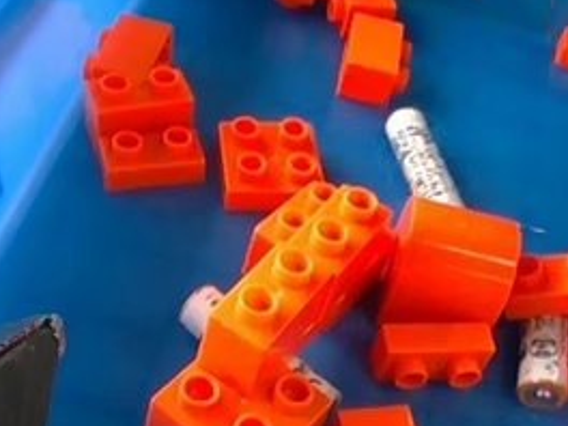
Longest side of the orange cylinder block @ [412, 353] — how long? I need it in centimetres. Number only. 3.0
Give your best guess for how wide the orange cylinder block @ [412, 353] is. I need it in centimetres. Number only. 1.4
